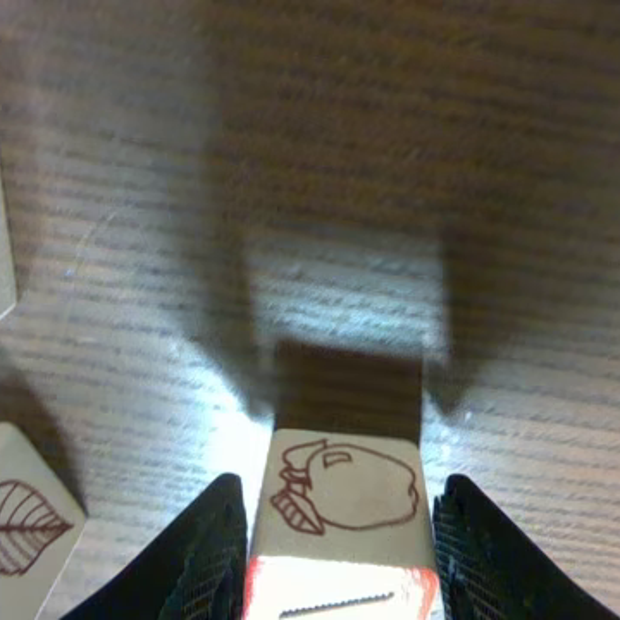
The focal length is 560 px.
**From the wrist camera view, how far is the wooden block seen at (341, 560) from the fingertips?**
About 1.5 centimeters.

